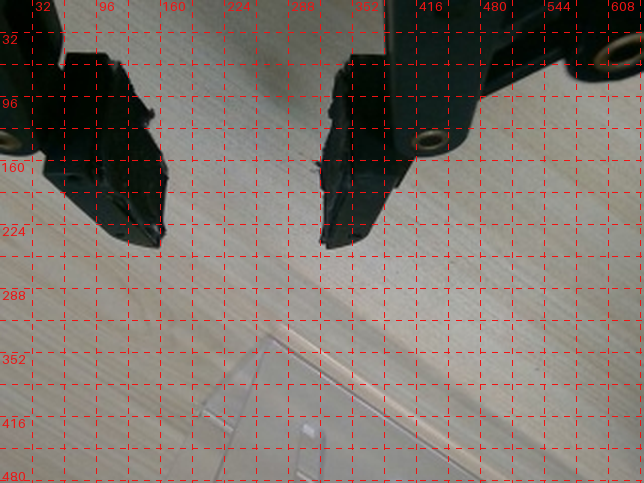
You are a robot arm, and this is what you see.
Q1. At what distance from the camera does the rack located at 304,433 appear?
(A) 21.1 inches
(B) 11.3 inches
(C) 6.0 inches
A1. (C) 6.0 inches

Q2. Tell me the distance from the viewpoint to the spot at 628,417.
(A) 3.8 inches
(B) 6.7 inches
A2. (B) 6.7 inches

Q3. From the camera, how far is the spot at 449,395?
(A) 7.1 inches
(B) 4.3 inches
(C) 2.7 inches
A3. (A) 7.1 inches

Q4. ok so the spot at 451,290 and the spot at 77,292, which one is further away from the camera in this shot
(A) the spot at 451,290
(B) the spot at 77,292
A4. (B) the spot at 77,292

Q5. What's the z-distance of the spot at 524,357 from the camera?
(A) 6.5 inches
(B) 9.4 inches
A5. (A) 6.5 inches

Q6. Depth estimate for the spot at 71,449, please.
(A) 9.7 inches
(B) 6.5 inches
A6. (A) 9.7 inches

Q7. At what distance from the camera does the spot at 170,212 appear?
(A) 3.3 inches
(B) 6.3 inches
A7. (B) 6.3 inches

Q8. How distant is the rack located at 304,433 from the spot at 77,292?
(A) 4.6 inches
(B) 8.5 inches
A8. (A) 4.6 inches

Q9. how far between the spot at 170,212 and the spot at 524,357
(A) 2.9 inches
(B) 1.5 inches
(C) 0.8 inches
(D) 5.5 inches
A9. (D) 5.5 inches

